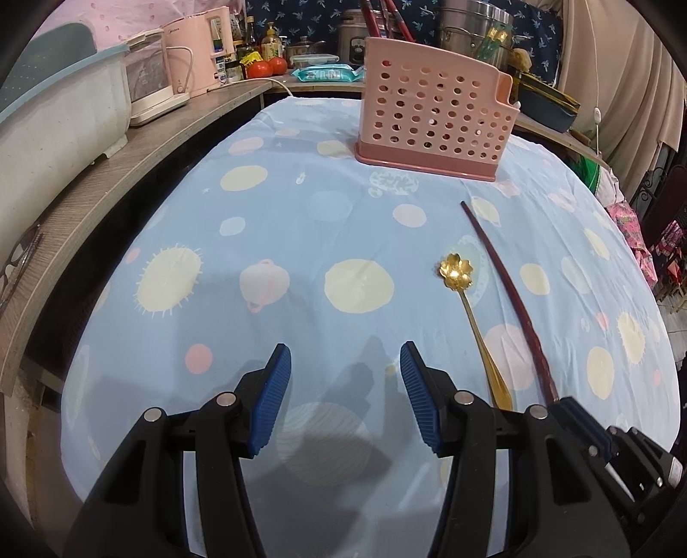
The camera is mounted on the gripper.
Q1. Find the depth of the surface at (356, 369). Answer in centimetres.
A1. 14.2 cm

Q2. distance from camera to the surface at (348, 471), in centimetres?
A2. 10.7 cm

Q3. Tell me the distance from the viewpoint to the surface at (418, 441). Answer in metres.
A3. 0.117 m

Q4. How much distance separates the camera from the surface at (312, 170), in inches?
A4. 10.4 in

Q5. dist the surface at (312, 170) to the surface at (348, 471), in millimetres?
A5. 266 mm

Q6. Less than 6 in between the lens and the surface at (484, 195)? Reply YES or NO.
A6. NO

